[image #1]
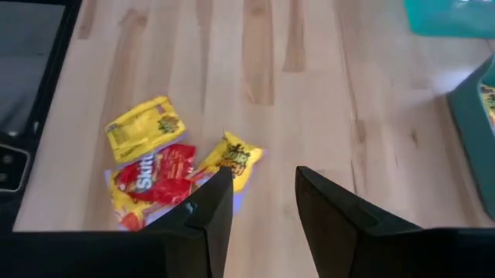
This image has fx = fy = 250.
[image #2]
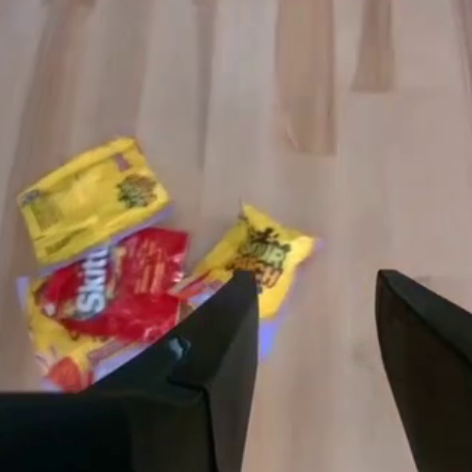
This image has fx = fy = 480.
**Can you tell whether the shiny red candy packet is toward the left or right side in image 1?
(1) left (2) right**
1

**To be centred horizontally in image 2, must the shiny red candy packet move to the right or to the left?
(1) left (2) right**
2

